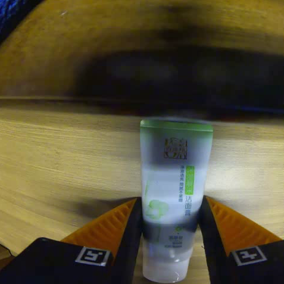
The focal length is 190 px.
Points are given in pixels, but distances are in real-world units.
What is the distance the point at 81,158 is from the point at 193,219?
108mm

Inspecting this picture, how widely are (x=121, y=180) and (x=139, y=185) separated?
0.02m

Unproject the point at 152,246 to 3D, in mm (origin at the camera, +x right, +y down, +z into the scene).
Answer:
(4, 94, 131)

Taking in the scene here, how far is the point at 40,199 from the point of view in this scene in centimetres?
16.9

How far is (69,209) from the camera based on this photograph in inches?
6.46

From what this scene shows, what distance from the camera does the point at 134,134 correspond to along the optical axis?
161 millimetres

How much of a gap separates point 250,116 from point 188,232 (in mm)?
119

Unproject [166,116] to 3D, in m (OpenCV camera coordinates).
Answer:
(0.020, -0.023, 0.157)

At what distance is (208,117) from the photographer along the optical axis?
15.2cm

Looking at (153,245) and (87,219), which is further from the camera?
(87,219)

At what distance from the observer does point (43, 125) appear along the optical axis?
176mm

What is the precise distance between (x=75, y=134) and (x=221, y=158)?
12.8 cm

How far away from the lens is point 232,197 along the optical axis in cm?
14.4

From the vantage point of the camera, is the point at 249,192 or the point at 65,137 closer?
the point at 249,192

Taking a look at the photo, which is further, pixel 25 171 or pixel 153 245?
pixel 25 171

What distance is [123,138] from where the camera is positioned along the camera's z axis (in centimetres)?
16.2

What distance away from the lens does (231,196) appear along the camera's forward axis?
0.14 meters
